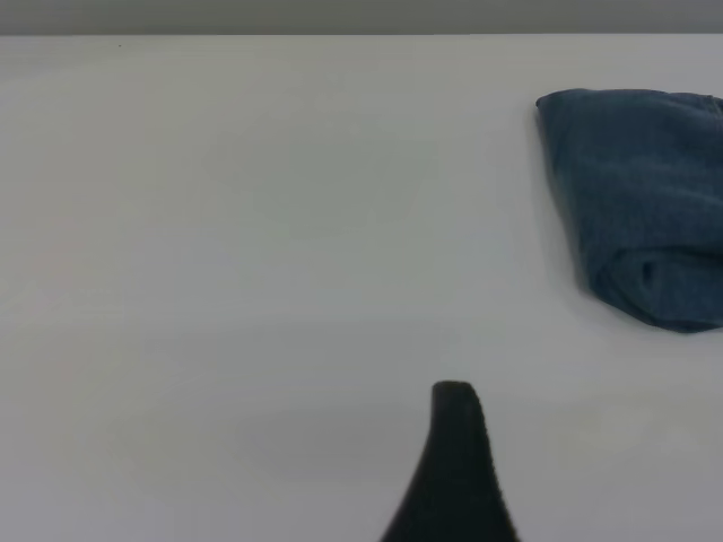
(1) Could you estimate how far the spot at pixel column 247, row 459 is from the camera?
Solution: Around 46.1 cm
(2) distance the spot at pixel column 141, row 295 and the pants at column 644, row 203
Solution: Around 40.0 cm
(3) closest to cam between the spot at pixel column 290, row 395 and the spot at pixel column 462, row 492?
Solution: The spot at pixel column 462, row 492
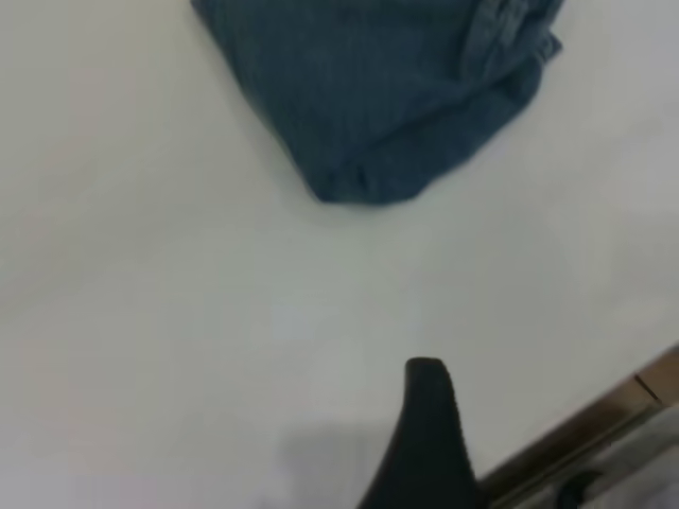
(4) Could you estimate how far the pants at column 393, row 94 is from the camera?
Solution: Around 53.2 cm
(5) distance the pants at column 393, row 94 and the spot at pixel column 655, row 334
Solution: Around 29.2 cm
